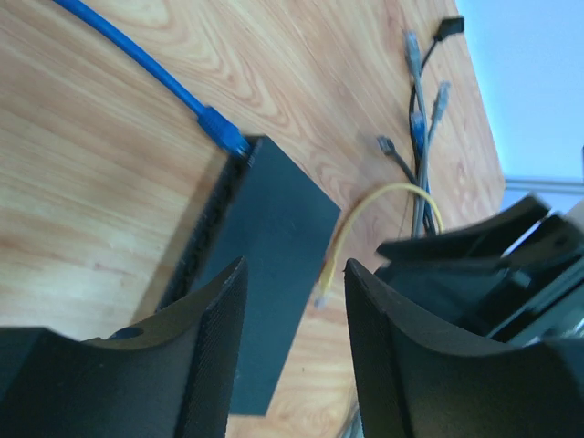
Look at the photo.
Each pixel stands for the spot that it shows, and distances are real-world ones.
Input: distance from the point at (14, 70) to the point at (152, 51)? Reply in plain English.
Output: About 6.0 cm, straight-line.
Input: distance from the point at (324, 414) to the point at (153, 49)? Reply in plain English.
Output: About 33.9 cm, straight-line.
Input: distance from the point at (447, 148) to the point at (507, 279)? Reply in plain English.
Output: About 36.0 cm, straight-line.
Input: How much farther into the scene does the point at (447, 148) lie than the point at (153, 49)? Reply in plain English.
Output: The point at (447, 148) is 34.8 cm farther back.
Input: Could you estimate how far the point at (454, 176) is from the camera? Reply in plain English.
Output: Around 56.6 cm.
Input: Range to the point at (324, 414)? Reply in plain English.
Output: About 34.7 cm.
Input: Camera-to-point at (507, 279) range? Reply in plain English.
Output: Around 20.6 cm.
